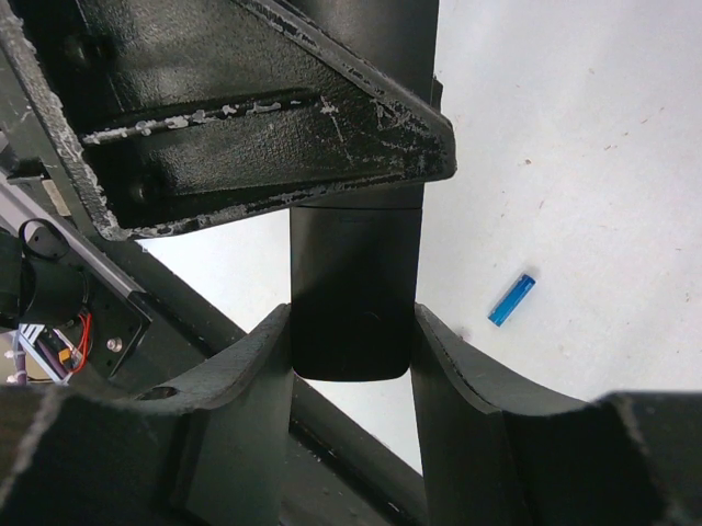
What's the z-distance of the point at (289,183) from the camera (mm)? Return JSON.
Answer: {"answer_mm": 106}
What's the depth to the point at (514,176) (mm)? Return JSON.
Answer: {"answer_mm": 336}
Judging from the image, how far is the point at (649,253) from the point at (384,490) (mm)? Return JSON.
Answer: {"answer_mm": 260}
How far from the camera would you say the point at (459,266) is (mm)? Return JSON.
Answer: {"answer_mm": 337}
